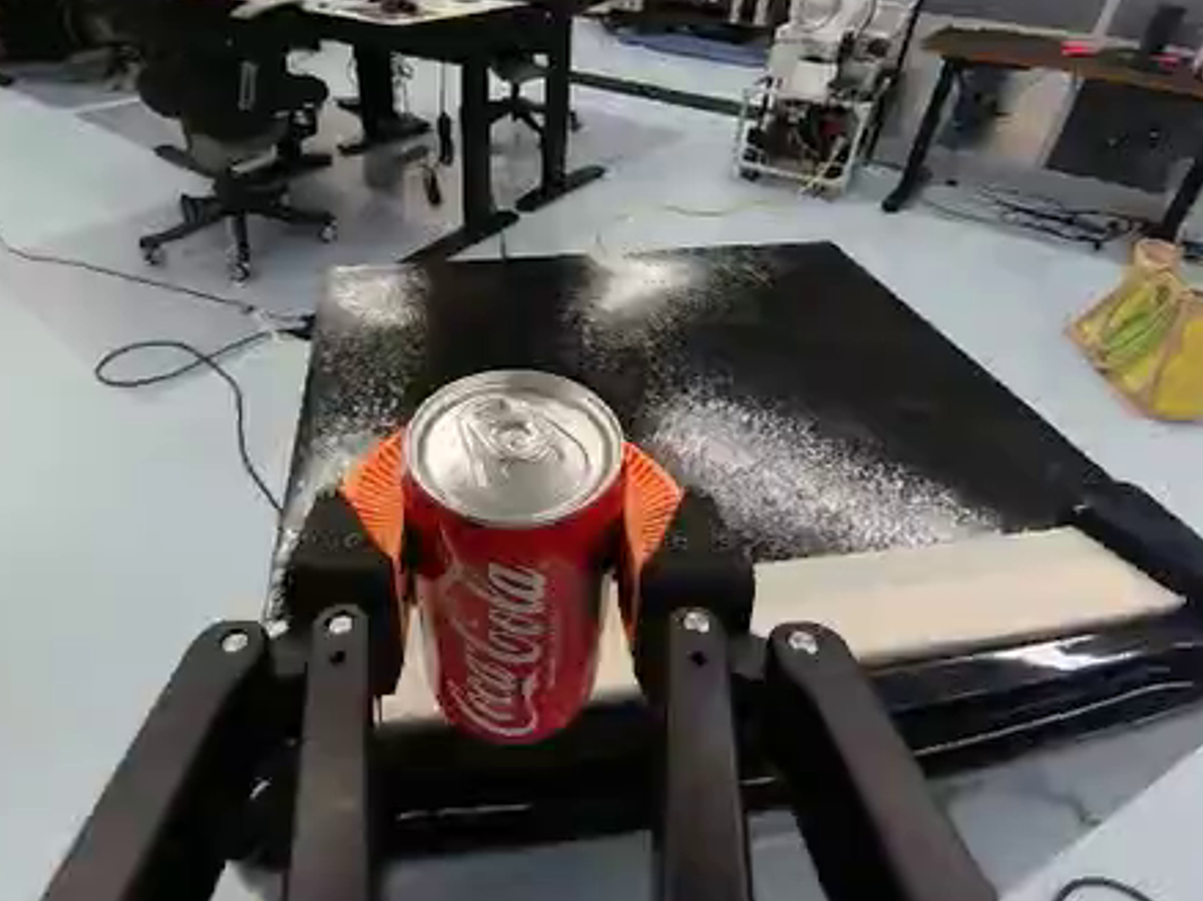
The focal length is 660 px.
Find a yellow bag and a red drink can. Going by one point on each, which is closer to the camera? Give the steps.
Yellow bag: at (1163, 339), depth ≈ 167.1 cm
Red drink can: at (509, 449), depth ≈ 16.8 cm
Comparison: 16.8 < 167.1
Closer to the camera: red drink can
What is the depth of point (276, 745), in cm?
11.9
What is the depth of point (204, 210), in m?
2.338
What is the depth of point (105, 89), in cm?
393.7
